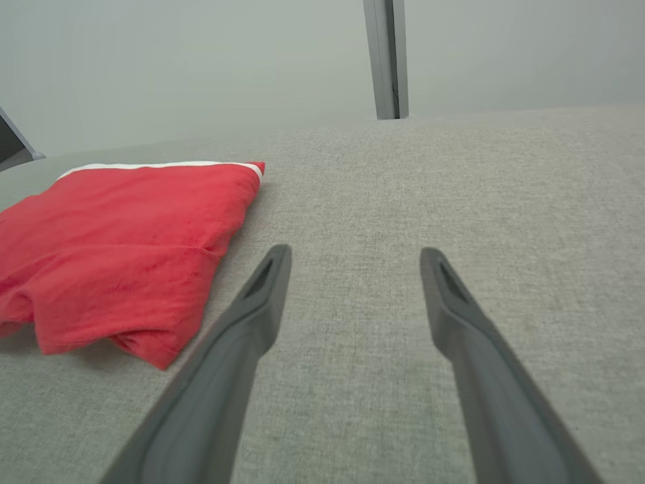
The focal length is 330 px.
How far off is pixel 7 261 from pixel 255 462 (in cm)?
18.7

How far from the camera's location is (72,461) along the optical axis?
0.15 m

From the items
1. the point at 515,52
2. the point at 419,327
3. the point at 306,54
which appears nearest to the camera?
the point at 419,327

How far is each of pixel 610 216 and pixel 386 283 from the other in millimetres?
140

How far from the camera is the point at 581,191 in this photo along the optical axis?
194mm

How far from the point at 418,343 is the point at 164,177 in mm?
202

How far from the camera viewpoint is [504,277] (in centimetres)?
16.0

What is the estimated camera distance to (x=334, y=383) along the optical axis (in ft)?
0.47

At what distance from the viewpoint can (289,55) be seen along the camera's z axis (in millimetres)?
615

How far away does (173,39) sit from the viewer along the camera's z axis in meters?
0.66

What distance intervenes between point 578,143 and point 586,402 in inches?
8.54

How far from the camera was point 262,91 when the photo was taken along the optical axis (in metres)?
0.68

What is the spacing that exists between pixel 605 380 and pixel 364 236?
13.5 centimetres

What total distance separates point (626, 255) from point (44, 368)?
0.32 m

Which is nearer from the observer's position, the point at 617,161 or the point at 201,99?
the point at 617,161

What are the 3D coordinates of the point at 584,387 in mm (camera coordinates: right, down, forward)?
(102, 57, 117)

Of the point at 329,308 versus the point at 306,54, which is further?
the point at 306,54

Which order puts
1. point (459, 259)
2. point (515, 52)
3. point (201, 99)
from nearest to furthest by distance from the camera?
1. point (459, 259)
2. point (515, 52)
3. point (201, 99)

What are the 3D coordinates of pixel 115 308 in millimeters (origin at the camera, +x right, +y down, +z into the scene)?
(-96, 31, 163)

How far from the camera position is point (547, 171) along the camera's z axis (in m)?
0.22

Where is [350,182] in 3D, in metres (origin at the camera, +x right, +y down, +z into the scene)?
(0.022, -0.047, 0.257)

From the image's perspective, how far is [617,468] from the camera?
98 mm

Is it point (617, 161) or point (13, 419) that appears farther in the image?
point (617, 161)
